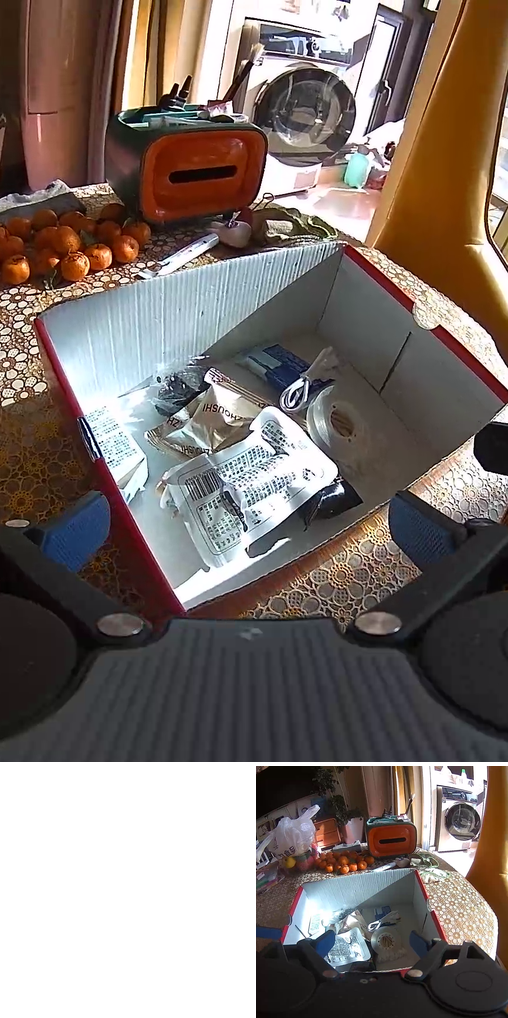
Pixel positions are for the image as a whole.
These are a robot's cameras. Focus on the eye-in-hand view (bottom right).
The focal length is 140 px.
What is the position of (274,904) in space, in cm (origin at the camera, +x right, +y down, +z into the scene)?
(-40.0, 4.3, 42.9)

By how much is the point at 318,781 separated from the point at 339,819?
0.52 m

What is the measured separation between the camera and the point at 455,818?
4.489ft

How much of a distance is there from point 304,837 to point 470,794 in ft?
6.08

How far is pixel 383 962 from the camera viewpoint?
0.26 m

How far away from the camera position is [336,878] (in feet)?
1.03

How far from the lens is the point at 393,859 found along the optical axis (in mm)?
564

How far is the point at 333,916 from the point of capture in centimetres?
36.5

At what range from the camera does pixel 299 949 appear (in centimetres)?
7.3

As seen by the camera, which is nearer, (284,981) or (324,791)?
(284,981)

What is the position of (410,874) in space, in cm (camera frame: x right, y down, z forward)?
(6.4, -3.8, 32.1)

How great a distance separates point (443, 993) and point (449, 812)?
5.681 feet

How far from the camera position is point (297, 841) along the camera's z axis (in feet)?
1.50

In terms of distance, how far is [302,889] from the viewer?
1.015 feet

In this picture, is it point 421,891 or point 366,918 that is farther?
point 366,918

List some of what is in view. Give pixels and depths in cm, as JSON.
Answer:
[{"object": "tape roll", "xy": [386, 939], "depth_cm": 27.6}]

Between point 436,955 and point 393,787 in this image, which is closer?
point 436,955

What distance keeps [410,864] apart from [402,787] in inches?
45.67
